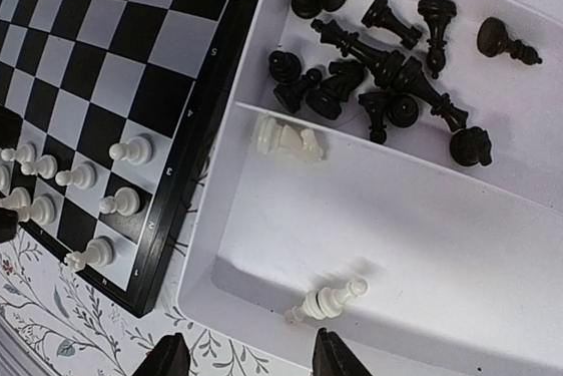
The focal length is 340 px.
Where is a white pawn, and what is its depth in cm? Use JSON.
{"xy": [125, 202], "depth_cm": 17.3}
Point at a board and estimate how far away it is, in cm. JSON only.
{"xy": [109, 38], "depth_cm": 18.1}
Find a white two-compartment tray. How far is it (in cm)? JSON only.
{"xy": [455, 246], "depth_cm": 14.3}
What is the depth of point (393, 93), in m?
0.145
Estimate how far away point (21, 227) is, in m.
0.219
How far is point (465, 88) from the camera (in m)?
0.137
